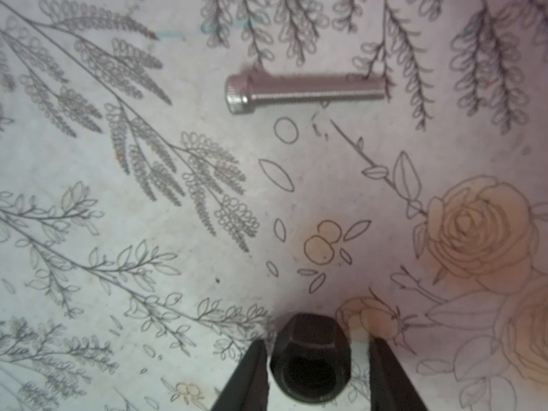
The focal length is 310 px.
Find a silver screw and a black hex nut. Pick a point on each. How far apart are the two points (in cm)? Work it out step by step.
Silver screw: at (303, 90), depth ≈ 7.4 cm
Black hex nut: at (309, 364), depth ≈ 8.9 cm
Offset across the image ≈ 6.9 cm
Depth offset = 8.9 − 7.4 = 1.5 cm
Distance = √(offset across the image² + depth offset²) = √(6.9² + 1.5²) = 7.1 cm
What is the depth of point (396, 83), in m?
0.072
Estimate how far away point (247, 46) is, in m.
0.073
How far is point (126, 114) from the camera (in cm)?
8.1
